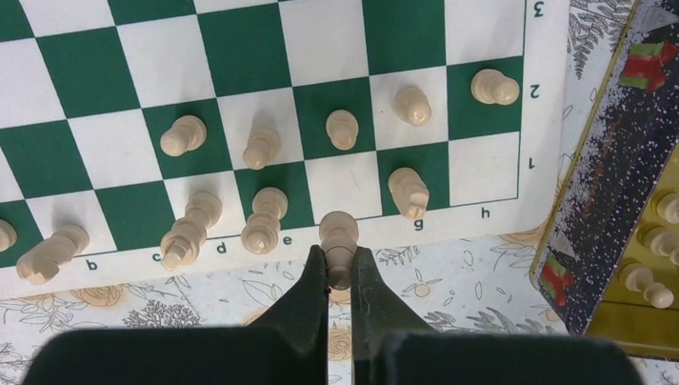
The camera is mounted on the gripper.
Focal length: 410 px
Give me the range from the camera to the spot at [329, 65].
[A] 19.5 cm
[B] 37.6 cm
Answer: A
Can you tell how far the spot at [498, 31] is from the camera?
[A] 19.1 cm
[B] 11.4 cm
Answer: A
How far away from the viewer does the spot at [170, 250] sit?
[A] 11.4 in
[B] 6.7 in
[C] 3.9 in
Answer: B
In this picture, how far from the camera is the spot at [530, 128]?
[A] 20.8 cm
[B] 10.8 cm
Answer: A
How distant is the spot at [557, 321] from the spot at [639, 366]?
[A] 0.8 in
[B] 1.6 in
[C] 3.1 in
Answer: C
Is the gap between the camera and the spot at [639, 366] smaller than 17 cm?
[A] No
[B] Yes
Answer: A
